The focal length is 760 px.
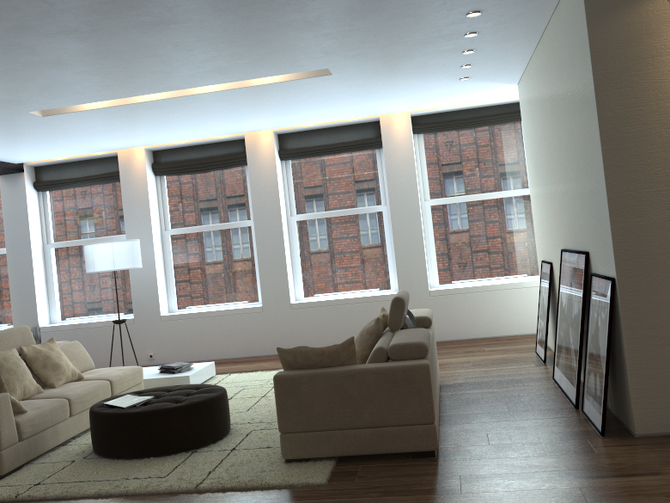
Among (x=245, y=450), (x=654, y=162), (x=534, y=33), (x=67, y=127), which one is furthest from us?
(x=67, y=127)

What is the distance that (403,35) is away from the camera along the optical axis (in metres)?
6.10

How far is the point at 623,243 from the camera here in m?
4.81

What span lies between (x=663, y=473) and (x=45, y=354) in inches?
201

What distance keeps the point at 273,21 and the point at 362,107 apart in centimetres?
385

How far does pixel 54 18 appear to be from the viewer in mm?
4741

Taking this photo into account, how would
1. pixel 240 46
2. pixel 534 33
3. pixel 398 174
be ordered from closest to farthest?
pixel 240 46, pixel 534 33, pixel 398 174

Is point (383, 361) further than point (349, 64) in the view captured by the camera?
No

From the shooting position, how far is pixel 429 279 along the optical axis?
1028cm

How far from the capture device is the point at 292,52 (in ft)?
20.4

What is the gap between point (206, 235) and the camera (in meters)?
10.7

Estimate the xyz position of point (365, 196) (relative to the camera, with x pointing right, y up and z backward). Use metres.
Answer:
(0.41, 0.75, -10.42)

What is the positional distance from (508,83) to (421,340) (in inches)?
181

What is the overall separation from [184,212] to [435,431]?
6.82 meters

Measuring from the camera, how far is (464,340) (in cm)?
983

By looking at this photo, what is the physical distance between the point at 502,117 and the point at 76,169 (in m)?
6.04

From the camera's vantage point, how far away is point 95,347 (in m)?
10.6

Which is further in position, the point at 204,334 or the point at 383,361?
the point at 204,334

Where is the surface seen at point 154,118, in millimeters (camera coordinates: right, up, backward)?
(-2009, 1479, -8355)

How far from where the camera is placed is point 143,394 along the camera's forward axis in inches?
238

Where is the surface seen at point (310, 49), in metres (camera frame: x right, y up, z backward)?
(-0.20, 1.66, -6.20)

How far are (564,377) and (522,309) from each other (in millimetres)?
3606

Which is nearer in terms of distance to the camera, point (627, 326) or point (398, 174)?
point (627, 326)
